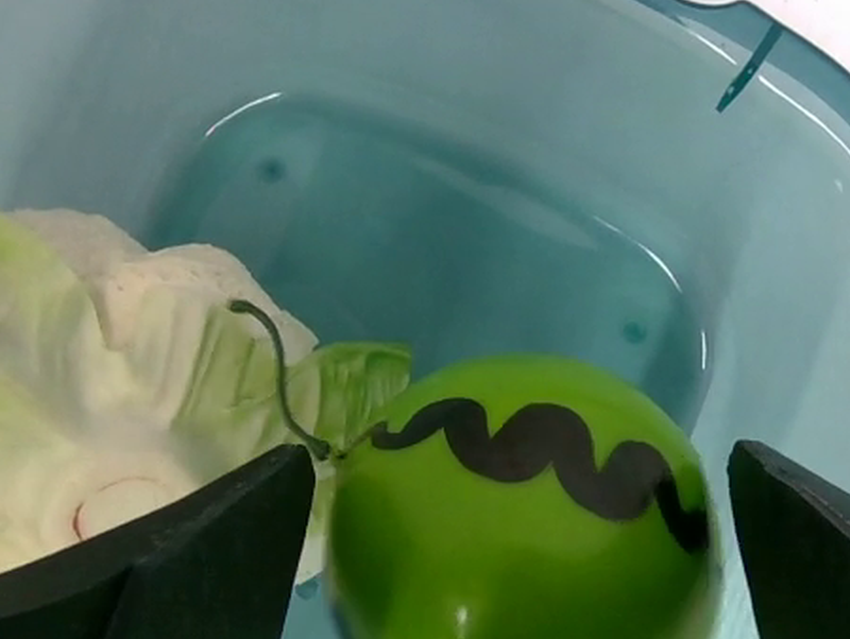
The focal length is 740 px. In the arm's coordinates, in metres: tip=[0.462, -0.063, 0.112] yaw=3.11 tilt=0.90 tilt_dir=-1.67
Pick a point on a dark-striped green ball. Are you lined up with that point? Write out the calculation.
Dark-striped green ball: at (522, 556)
Going straight down, the gripper lands at: (516, 462)
Gap right in the image: about -0.002 m
Gap up in the image: about -0.013 m
Image right, in the arm's axes = (cos(yaw), sin(yaw)) = (cos(3.11), sin(3.11)) = (-1.000, 0.032)
Image up, in the arm's axes = (-sin(yaw), cos(yaw)) = (-0.032, -1.000)
Move = gap right * image right + gap up * image up = -0.002 * (-1.000, 0.032) + (-0.013) * (-0.032, -1.000) = (0.002, 0.013) m
Target = tip + move = (0.462, -0.063) + (0.002, 0.013) = (0.464, -0.050) m
Length of the move = sqrt(0.002^2 + 0.013^2) = 0.013 m
Lined up (within 0.02 m)? 0.013 < 0.02, so yes
